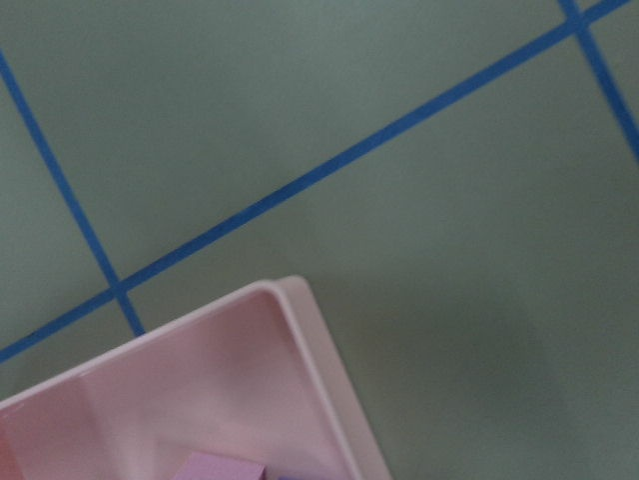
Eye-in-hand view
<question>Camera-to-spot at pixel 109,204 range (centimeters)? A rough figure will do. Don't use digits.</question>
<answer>Thirty-eight centimetres.</answer>
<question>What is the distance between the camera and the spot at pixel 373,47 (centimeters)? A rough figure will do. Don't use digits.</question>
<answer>Thirty-four centimetres.</answer>
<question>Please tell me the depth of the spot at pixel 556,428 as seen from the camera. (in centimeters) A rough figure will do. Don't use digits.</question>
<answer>Thirty-four centimetres.</answer>
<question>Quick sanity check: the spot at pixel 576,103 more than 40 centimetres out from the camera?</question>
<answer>No.</answer>
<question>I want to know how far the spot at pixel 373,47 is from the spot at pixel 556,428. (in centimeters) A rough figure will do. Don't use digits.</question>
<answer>Thirty-one centimetres.</answer>
